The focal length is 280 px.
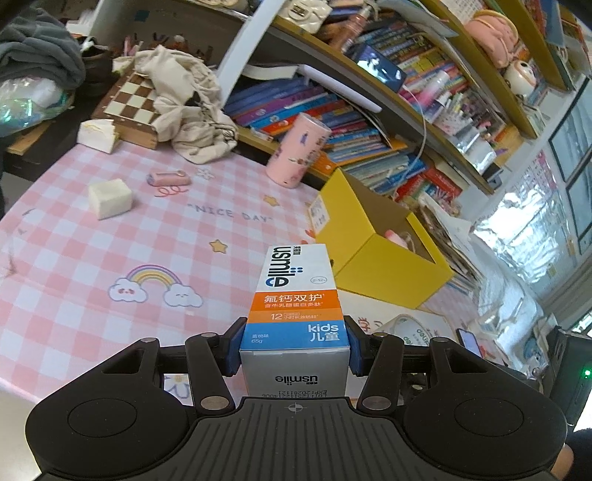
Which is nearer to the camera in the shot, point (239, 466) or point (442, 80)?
point (239, 466)

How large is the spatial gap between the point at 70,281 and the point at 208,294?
0.160m

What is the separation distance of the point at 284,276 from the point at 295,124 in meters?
0.483

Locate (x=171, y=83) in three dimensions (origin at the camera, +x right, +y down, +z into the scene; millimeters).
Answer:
(-225, -308, 385)

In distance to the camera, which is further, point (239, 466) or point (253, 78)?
point (253, 78)

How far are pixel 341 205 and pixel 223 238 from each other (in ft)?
0.704

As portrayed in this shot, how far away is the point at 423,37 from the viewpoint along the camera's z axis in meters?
0.513

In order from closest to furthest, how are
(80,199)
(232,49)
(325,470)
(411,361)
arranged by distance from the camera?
(325,470) < (411,361) < (80,199) < (232,49)

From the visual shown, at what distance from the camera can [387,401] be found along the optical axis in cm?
6.0

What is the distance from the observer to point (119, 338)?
0.209 meters

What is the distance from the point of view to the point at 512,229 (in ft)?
4.596

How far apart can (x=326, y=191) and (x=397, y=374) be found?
0.498 meters

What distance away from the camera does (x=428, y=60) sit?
1.829 feet

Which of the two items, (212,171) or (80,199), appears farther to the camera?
(212,171)

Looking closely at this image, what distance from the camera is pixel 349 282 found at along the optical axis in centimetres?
44.7

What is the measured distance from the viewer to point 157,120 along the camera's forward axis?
1.243ft

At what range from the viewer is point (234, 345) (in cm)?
10.6

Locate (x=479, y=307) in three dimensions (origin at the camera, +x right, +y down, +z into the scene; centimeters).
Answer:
(101.6, 28.7, 128.0)

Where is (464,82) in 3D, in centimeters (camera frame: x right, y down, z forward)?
(50.0, -51.9, 59.5)

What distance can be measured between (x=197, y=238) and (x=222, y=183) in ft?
0.559

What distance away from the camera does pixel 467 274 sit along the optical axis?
75.4 centimetres

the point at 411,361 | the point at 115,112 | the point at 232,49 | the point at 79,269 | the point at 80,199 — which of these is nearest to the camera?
the point at 411,361

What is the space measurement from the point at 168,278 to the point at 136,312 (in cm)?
6.1
